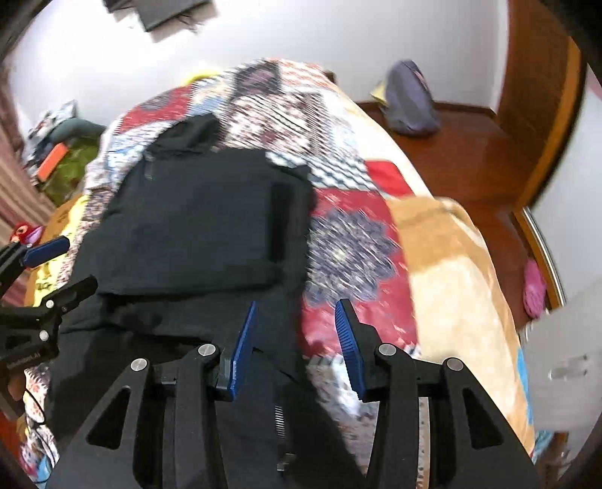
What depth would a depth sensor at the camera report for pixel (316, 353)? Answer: 19.1 centimetres
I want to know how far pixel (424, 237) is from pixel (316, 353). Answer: 16.3 centimetres
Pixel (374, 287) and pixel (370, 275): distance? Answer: 1.3 centimetres
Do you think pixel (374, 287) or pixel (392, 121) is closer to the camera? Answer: pixel (374, 287)
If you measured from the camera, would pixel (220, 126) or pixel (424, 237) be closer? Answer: pixel (424, 237)
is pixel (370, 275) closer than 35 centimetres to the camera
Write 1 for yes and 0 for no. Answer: 1
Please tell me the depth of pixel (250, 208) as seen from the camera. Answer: 23.5 centimetres
